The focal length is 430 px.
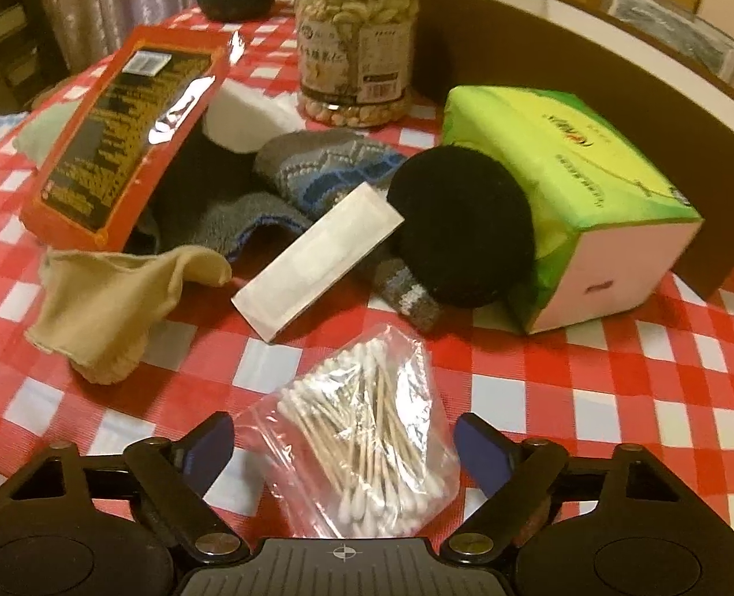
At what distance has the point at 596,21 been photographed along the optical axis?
0.390 metres

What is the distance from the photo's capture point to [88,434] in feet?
0.521

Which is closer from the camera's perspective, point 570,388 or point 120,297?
point 120,297

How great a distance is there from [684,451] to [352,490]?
181 mm

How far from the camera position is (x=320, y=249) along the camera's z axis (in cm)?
20.6

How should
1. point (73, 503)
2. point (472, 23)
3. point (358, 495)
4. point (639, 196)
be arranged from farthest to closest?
1. point (472, 23)
2. point (639, 196)
3. point (358, 495)
4. point (73, 503)

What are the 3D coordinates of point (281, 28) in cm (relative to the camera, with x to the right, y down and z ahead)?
(-11.3, -37.6, 50.8)

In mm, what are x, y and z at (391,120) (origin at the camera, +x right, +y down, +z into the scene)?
(22, -151, 346)

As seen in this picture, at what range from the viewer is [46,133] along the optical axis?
9.90 inches

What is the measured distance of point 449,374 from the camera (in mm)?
198

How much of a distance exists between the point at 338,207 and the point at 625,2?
586 millimetres

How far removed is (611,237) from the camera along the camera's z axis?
0.162 m

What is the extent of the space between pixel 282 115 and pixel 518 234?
18.1 cm

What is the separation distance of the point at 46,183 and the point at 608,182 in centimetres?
31.3

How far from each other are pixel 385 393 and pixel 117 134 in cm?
20.5

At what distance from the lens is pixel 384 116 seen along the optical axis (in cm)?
33.5

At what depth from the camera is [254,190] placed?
24.6 cm

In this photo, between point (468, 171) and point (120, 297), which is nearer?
point (120, 297)

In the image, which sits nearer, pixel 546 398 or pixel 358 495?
pixel 358 495

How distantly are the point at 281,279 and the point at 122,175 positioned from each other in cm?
10.8

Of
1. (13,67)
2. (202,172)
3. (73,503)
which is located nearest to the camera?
(73,503)

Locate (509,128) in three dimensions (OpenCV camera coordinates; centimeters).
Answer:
(7.2, -8.5, 19.7)

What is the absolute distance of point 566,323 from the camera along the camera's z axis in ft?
0.699
